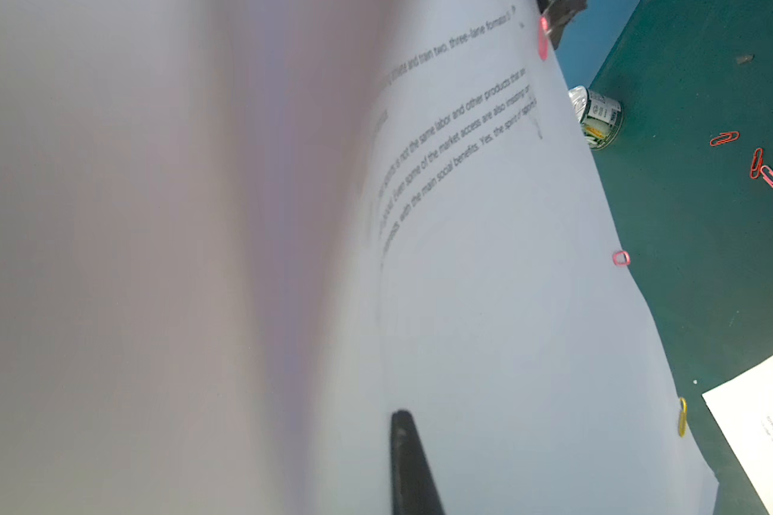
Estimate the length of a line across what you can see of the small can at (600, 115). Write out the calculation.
True size: about 7.7 cm
Edges: (590, 90), (611, 141)
Size in the image = sqrt((611 - 590)^2 + (141 - 90)^2) = 55 px
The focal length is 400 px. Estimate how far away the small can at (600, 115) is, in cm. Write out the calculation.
Distance from the camera = focal length * true size / size in the image = 400 * 7.7 / 55 = 56.0 cm
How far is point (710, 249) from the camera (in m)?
0.408
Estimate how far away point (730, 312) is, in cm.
37.3
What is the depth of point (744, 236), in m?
0.379
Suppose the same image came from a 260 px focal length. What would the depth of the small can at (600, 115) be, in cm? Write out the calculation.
Distance from the camera = focal length * true size / size in the image = 260 * 7.7 / 55 = 36.4 cm
